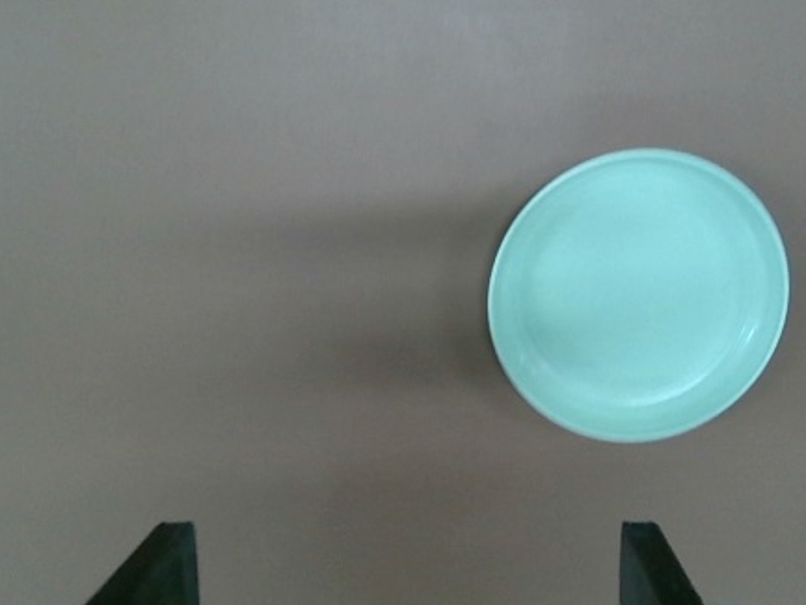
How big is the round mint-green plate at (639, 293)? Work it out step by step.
Real size ≈ 19.6 cm
Edges: (488, 295), (788, 295)
Size in the image = 788 - 488 = 300 px
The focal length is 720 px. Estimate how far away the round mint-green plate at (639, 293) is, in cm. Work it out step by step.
Depth = focal length × real size / size in the image = 720 × 19.6 / 300 = 47.0 cm
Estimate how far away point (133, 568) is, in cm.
12.8
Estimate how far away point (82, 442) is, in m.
0.52
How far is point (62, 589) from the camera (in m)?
0.55
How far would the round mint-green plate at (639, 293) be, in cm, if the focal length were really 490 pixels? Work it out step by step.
Depth = focal length × real size / size in the image = 490 × 19.6 / 300 = 32.0 cm
